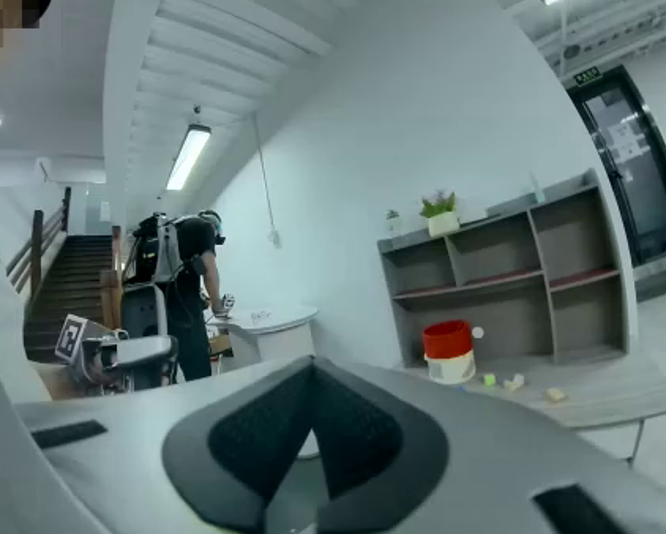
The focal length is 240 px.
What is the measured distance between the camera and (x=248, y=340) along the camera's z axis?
124.4 cm

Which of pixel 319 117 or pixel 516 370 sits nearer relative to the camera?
pixel 516 370

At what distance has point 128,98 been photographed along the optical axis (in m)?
1.07

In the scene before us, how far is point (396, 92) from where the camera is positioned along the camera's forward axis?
99.1cm

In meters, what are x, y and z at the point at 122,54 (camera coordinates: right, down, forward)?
(-1.234, -1.199, 0.736)

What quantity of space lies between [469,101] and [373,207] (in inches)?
26.90

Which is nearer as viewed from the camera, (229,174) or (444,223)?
(444,223)

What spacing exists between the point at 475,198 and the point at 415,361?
786 millimetres

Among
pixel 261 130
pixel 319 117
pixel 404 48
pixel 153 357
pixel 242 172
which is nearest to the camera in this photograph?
pixel 153 357

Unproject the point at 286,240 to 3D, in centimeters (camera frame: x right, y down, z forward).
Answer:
(-35.6, -19.5, 177.8)

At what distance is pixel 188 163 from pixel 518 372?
270.0cm

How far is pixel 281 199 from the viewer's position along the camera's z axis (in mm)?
1758

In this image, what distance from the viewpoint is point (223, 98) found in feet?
5.28

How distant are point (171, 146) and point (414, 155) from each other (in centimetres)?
244.6

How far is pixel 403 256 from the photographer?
1.15m

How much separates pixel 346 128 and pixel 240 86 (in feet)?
3.69

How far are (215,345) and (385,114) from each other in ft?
6.29

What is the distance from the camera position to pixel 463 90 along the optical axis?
0.79 metres

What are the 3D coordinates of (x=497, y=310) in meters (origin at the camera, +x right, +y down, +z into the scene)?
(0.674, 0.194, 0.884)

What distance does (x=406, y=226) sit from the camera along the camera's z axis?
111.4 centimetres

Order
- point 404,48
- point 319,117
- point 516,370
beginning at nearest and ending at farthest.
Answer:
1. point 516,370
2. point 404,48
3. point 319,117

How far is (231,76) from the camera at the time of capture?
140.6cm

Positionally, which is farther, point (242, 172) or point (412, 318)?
point (242, 172)
